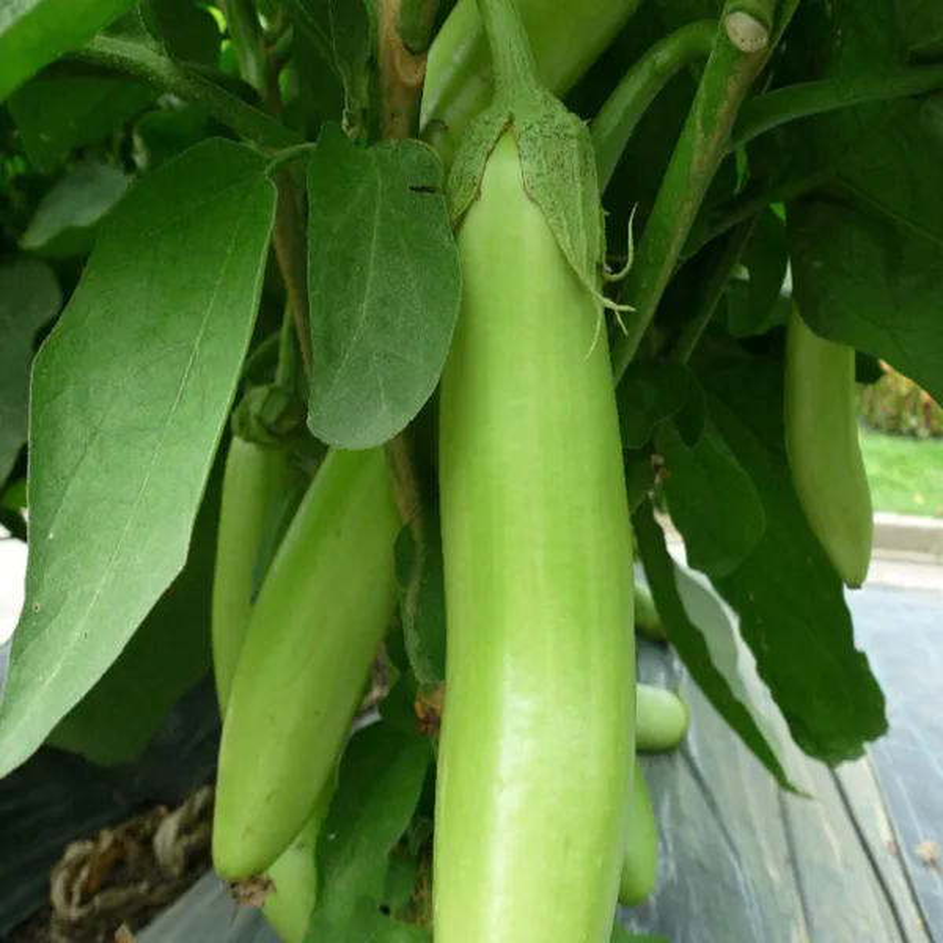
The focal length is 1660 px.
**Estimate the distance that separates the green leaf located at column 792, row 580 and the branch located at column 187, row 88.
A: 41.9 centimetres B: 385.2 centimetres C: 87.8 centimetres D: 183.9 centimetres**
A

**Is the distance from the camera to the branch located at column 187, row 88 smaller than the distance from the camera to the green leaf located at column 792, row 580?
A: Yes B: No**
A

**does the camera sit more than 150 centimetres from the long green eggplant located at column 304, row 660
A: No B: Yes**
A

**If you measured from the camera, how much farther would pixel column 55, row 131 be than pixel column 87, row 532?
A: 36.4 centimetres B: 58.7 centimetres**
A

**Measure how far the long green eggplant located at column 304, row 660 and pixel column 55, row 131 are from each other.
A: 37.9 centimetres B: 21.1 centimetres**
A

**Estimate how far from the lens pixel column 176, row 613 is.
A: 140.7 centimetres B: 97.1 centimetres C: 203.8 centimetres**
B

